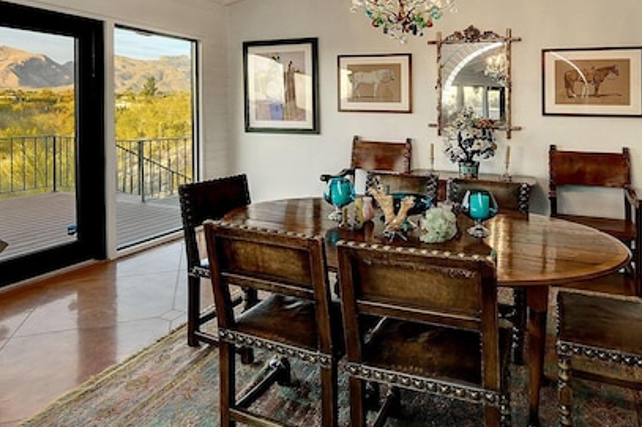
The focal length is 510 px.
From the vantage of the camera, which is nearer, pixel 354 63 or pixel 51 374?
pixel 51 374

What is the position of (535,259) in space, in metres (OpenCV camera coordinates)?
(0.83, 0.18, 1.91)

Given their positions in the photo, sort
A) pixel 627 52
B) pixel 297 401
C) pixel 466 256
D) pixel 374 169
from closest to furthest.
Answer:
pixel 466 256 → pixel 297 401 → pixel 627 52 → pixel 374 169

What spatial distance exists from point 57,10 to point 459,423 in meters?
4.02

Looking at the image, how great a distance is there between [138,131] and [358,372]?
161 inches

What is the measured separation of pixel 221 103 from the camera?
574cm

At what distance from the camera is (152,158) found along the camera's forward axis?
18.3 feet

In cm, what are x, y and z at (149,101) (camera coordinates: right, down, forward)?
(-165, -110, 514)

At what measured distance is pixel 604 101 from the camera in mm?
3998

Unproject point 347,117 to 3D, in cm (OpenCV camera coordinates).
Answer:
(28, -98, 515)

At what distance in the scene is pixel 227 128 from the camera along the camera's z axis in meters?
5.86

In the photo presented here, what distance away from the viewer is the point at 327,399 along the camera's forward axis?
1.85 m

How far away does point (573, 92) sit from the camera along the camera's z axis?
4.10 meters

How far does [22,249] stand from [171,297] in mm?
1287

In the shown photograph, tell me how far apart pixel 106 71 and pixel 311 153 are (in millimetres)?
2025

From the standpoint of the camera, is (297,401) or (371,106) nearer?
(297,401)

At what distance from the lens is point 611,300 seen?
2140mm

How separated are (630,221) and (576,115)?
101 centimetres

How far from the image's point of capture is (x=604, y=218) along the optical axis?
13.3 feet

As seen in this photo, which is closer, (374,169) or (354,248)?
(354,248)

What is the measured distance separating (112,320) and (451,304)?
259cm

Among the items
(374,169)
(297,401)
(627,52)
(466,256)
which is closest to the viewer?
(466,256)

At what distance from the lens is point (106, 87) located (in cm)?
455
